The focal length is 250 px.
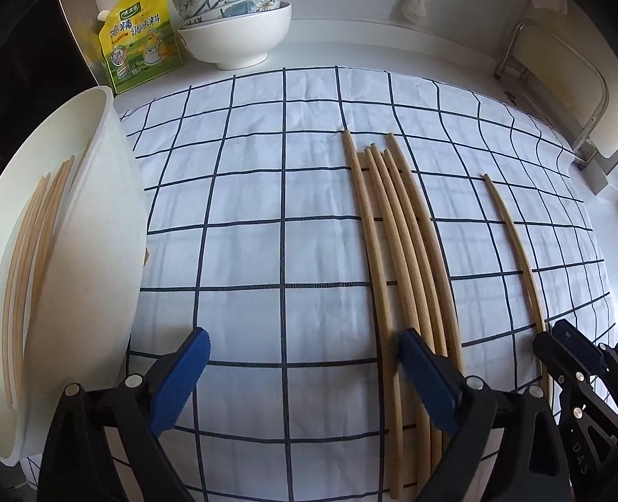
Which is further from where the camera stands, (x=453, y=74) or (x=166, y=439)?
(x=453, y=74)

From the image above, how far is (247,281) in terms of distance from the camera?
0.411ft

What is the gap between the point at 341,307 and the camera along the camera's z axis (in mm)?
120

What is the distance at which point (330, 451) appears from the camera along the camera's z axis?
90 millimetres

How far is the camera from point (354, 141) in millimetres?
168

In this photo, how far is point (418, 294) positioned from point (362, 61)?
29.2 centimetres

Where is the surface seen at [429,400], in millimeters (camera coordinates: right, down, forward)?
(45, 55, 72)

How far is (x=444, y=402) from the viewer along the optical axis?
6.2 centimetres

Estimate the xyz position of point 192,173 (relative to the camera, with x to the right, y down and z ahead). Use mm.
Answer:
(-83, -56, 158)

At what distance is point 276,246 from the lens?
13.3 centimetres

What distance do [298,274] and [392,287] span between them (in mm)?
50

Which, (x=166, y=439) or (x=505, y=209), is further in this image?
(x=505, y=209)

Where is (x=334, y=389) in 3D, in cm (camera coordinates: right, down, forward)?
(1.2, 6.5, 10.3)

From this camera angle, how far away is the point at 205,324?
0.380 feet

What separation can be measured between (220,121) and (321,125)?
0.274 feet

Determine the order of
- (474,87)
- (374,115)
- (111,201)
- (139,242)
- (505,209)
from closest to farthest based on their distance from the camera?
(111,201)
(139,242)
(505,209)
(374,115)
(474,87)

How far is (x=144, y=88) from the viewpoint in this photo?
246 mm

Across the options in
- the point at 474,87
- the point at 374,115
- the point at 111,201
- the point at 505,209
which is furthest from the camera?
the point at 474,87

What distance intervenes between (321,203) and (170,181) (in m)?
0.111

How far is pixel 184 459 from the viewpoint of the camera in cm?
8.4

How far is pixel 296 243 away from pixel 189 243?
0.064 m

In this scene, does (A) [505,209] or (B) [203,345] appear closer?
(B) [203,345]
